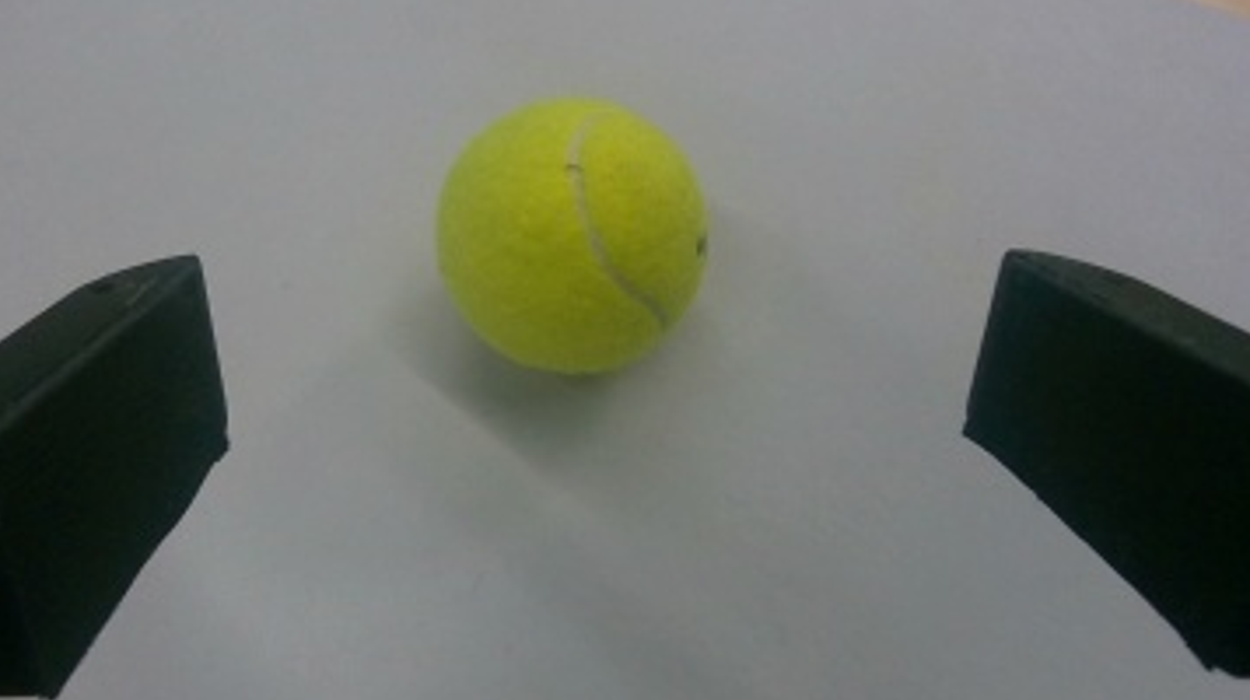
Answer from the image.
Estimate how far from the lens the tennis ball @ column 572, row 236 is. 6 inches or so.
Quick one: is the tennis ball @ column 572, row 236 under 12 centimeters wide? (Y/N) Y
